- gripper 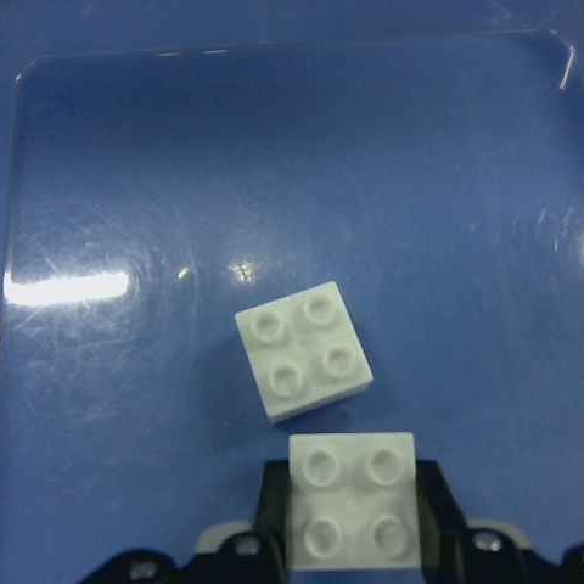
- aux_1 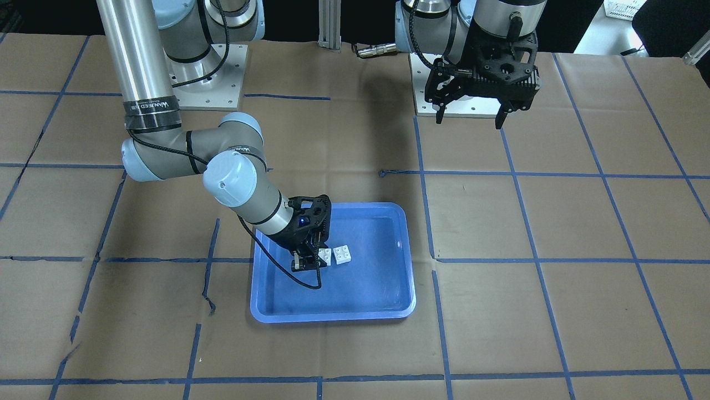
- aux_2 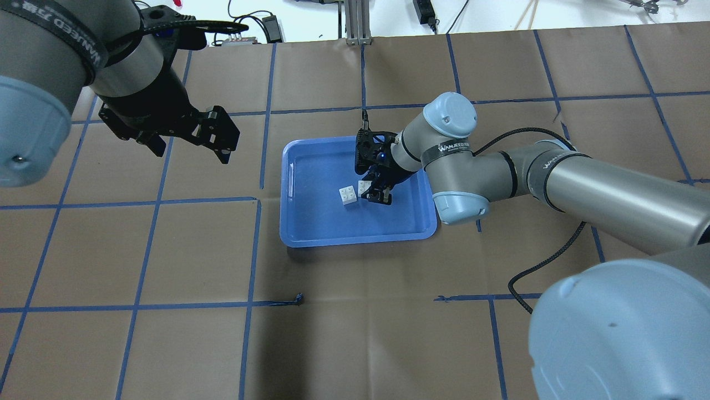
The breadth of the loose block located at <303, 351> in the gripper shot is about 3.2 cm.
